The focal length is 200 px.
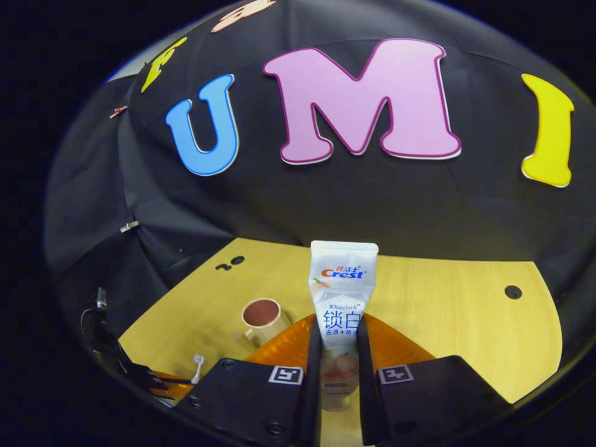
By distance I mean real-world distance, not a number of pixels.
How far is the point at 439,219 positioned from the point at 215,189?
65.0cm

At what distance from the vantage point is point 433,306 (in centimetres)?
32.9

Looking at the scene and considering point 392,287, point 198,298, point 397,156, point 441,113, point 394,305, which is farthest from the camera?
point 198,298

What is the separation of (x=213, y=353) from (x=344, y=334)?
413 millimetres

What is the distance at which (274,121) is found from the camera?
0.382m

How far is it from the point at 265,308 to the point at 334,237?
1.026 ft

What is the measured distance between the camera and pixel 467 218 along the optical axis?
33.3cm

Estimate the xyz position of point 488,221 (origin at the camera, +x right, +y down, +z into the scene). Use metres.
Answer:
(0.434, -0.011, 0.305)

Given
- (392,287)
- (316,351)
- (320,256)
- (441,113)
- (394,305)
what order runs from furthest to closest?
(392,287), (394,305), (441,113), (320,256), (316,351)

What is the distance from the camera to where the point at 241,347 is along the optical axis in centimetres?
34.6

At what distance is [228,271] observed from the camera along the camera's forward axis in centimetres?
61.7

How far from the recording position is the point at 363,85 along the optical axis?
26.2 cm

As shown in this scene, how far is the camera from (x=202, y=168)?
0.558 metres

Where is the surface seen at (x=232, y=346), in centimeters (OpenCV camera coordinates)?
(-16.4, 30.3, 35.4)

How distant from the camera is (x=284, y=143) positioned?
409 millimetres

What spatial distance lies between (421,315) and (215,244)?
80.9cm

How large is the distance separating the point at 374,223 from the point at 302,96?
37.3cm

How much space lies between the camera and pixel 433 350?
0.231 meters

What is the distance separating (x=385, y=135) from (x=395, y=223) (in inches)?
9.48

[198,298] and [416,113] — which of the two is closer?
[416,113]

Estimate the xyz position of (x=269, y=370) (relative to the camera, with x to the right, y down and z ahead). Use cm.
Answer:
(-1.7, 7.1, 6.4)

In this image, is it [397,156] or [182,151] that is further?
[182,151]
